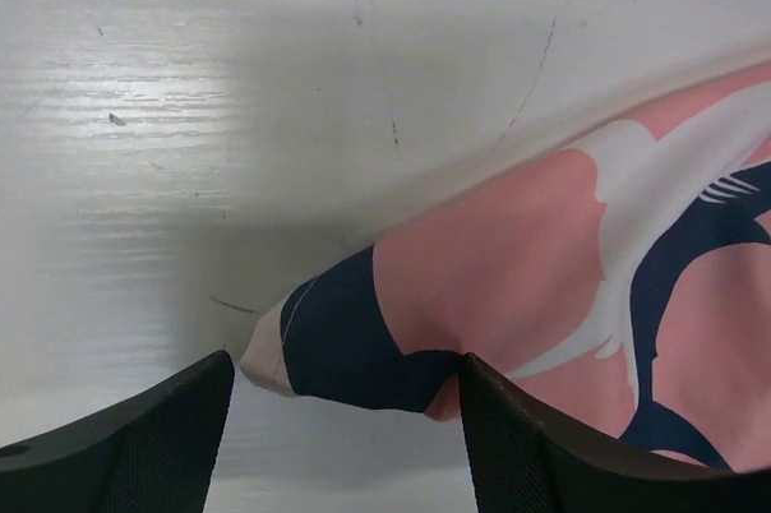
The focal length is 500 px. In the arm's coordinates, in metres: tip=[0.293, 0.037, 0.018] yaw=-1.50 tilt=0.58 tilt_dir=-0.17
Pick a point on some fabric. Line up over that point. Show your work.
Fabric: pixel (601, 269)
Where the gripper would land: (342, 361)
Error right in the image ≈ 0.073 m
Error up in the image ≈ 0.028 m
Image right, in the arm's axes = (cos(yaw), sin(yaw)) = (cos(-1.50), sin(-1.50)) = (0.071, -0.997)
Image up, in the arm's axes = (-sin(yaw), cos(yaw)) = (0.997, 0.071)
Move = error right · image right + error up · image up = 0.073 · (0.071, -0.997) + 0.028 · (0.997, 0.071) = (0.033, -0.071) m
Target = tip + move = (0.293, 0.037) + (0.033, -0.071) = (0.326, -0.034) m
Distance to move = √(0.033² + (-0.071)²) = 0.078 m
Lined up to begin with (within 0.02 m)? 0.078 ≥ 0.02, so no
